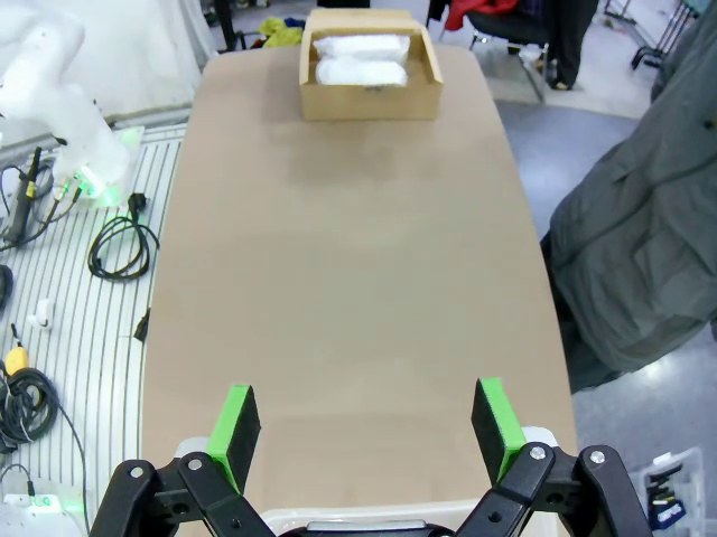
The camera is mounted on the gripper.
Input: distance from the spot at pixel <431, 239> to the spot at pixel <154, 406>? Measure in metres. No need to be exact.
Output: 0.47 metres
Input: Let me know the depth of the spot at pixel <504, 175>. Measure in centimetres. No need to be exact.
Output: 66 centimetres
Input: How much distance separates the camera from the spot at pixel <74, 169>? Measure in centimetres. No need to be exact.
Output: 70 centimetres
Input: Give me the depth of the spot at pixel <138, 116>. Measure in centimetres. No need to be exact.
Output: 185 centimetres
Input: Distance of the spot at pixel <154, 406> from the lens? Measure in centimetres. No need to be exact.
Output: 49 centimetres
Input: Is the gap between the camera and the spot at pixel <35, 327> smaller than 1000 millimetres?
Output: Yep
